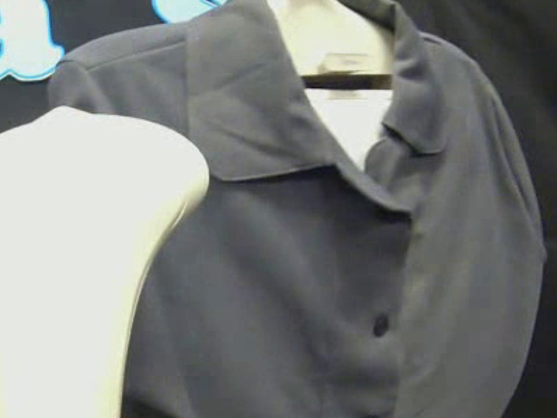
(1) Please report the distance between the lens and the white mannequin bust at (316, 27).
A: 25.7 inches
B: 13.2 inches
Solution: B
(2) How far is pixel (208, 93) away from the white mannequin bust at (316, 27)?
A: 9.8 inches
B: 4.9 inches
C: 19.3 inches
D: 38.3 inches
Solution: B
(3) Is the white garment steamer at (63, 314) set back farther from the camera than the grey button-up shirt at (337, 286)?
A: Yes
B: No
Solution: B
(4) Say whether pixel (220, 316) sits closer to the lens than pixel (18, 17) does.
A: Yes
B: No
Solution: A
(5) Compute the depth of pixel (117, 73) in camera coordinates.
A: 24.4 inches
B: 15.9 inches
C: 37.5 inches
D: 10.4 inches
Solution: D
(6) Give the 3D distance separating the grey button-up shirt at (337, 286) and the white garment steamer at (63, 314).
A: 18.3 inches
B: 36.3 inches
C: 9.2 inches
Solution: C
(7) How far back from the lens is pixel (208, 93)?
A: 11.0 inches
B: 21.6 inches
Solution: A
